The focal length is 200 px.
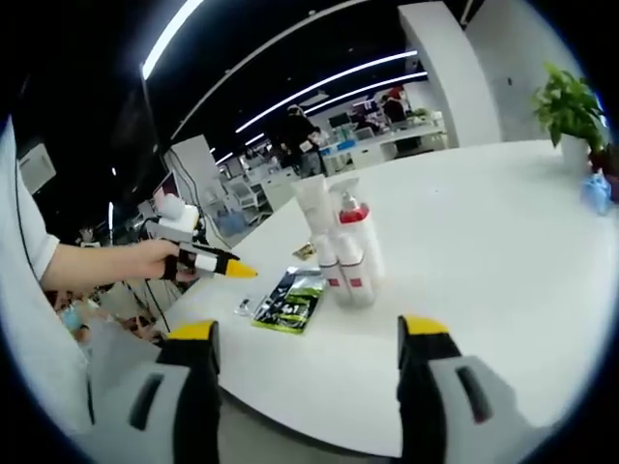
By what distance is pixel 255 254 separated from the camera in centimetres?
60.3

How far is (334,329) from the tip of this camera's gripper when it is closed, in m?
0.156

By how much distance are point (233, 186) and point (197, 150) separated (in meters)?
1.754

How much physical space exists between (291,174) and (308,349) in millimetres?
2866

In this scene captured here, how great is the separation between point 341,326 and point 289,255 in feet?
0.913

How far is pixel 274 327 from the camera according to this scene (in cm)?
30.1

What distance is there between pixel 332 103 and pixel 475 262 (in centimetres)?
562.7

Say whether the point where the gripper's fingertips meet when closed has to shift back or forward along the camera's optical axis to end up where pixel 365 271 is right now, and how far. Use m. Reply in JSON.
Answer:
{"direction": "forward", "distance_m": 0.121}

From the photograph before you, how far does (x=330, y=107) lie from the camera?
4.711 metres

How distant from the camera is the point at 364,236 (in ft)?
0.847

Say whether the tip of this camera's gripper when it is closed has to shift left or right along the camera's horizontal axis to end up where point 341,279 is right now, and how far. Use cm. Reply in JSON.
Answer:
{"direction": "right", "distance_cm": 3.4}

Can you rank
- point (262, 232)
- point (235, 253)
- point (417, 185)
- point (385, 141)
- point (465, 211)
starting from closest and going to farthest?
point (465, 211) < point (417, 185) < point (235, 253) < point (262, 232) < point (385, 141)

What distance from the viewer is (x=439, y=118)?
3.366 meters

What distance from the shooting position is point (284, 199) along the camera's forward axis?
9.980ft

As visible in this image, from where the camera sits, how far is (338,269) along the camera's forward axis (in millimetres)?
255

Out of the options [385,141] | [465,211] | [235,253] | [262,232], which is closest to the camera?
[465,211]

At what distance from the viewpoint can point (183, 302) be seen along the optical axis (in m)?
0.502

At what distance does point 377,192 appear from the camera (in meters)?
0.658

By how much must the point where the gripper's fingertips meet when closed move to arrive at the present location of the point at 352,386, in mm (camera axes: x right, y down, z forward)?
(37, 114, 42)

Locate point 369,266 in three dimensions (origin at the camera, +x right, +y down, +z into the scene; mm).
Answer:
(86, 49, 268)

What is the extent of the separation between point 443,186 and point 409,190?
0.112 m

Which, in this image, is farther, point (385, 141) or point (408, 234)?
point (385, 141)

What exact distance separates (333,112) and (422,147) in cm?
308.7

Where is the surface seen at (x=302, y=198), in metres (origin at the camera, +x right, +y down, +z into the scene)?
(-0.008, -0.046, 0.286)

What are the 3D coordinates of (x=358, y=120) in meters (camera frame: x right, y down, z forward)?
(1.144, -2.505, 4.015)

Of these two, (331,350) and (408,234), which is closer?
(331,350)

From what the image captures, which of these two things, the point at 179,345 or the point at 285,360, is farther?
the point at 285,360
